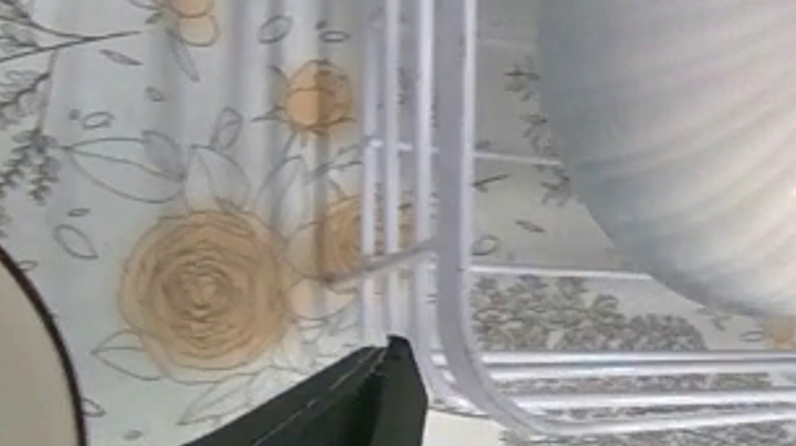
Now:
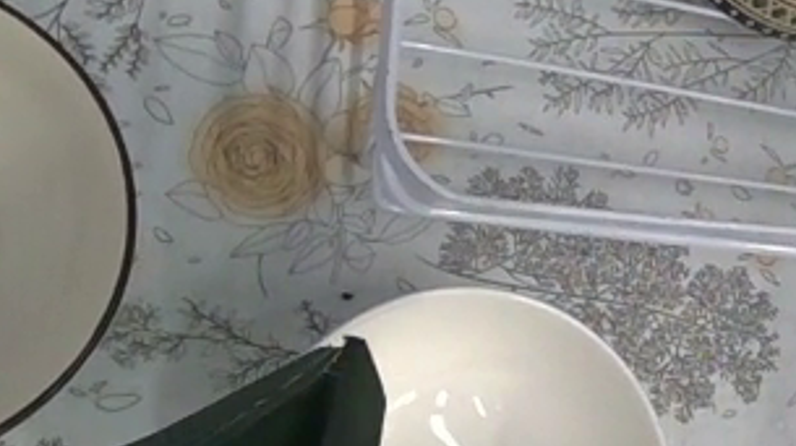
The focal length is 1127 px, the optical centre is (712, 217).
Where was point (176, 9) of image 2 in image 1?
[91, 105]
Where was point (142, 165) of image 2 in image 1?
[60, 316]
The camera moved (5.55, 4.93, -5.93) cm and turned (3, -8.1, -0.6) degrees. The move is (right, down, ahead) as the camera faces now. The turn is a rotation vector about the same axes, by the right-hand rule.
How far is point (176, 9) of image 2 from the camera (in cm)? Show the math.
Same point in image 1: (91, 105)
Lens distortion: small
Without the rotation = (91, 105) rotated by (-3, 8.1, 0.6) degrees = (288, 164)
Shift in y = 164 - 9 = 155 px
Pixels from centre = 164 - 217 = -53 px
Depth = (focal length · move down - pixels from centre · move ahead) / shift = (1127 · 4.93 - (-53) · (-5.93)) / 155 = (5556.11 - 314.29) / 155 = 5241.82 / 155 = 33.8 cm
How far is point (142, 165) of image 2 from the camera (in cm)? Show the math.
Same point in image 1: (60, 316)
Lens distortion: small
Without the rotation = (60, 316) rotated by (-3, 8.1, 0.6) degrees = (254, 362)
Shift in y = 362 - 165 = 197 px
Pixels from centre = 362 - 217 = 145 px
Depth = (focal length · move down - pixels from centre · move ahead) / shift = (1127 · 4.93 - 145 · (-5.93)) / 197 = (5556.11 - (-859.85)) / 197 = 6415.96 / 197 = 32.6 cm
